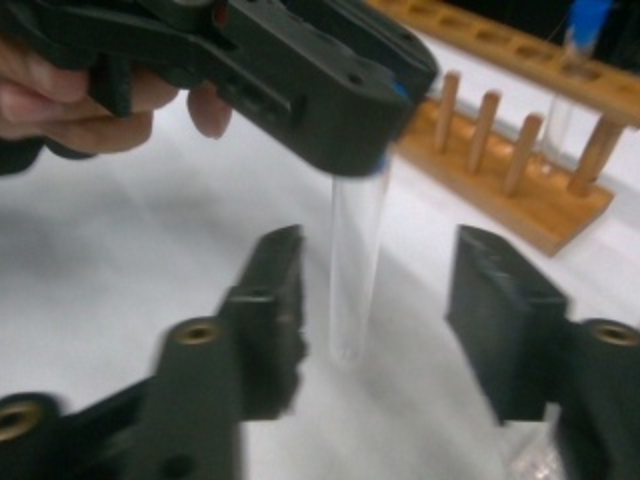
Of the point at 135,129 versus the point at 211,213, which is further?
the point at 211,213

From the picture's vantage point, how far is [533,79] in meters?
0.25

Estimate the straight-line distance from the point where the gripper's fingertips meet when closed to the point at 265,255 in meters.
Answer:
0.03

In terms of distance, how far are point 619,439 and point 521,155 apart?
0.750ft

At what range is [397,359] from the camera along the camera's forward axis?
0.22 metres

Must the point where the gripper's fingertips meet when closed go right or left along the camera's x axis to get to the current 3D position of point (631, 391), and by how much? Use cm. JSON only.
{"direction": "right", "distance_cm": 2.8}

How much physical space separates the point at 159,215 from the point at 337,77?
0.24m

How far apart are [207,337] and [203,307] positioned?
17.9 cm

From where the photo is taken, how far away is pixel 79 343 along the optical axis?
0.756 ft

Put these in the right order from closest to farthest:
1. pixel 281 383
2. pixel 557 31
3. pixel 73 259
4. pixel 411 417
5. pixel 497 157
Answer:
pixel 281 383, pixel 411 417, pixel 73 259, pixel 497 157, pixel 557 31

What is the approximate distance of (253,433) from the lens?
0.20m

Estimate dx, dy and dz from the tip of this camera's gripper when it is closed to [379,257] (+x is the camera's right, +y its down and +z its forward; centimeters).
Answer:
(2.3, 0.4, 15.2)

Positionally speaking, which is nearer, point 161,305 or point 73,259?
point 161,305

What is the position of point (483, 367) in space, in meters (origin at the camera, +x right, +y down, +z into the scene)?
(0.033, 0.026, 0.087)

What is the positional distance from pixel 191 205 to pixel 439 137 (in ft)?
0.58

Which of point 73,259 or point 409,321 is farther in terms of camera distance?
point 73,259

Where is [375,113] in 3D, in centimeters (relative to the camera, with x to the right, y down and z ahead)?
(1.1, -2.6, 8.8)

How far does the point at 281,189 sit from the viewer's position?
1.016 feet

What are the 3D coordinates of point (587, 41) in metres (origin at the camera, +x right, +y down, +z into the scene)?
(0.141, -0.105, 0.223)

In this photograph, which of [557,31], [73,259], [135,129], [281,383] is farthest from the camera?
[557,31]

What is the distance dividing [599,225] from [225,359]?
11.41 inches

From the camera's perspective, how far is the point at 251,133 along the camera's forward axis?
1.170ft

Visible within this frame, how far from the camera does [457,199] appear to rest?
297 mm

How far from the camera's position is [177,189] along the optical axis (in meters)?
0.31

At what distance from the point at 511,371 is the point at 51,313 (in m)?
0.25

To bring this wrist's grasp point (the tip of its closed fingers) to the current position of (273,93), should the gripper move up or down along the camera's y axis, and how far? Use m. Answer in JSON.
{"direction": "up", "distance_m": 0.039}

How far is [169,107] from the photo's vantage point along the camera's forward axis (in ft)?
1.28
